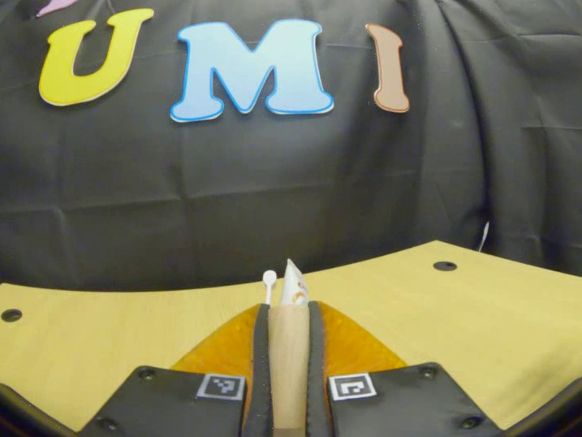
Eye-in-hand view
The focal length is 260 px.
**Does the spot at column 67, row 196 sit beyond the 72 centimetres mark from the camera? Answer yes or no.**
No

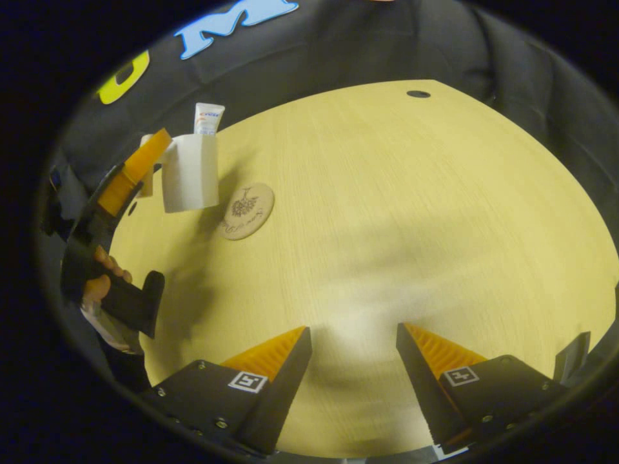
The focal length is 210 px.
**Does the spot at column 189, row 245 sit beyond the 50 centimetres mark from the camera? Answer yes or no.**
No

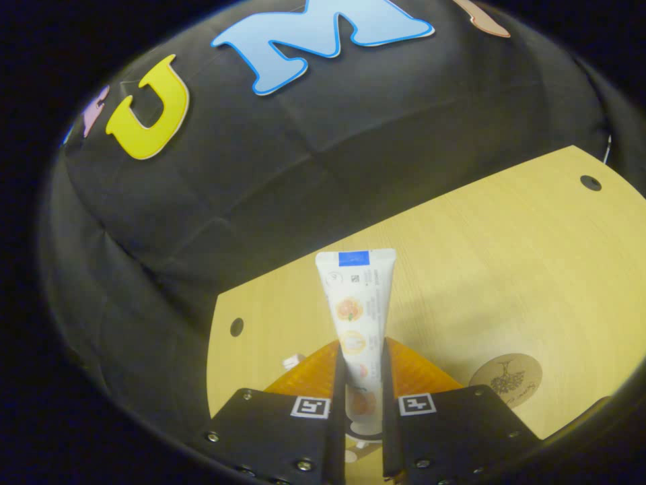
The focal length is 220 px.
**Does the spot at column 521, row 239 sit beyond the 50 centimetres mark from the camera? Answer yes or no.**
No

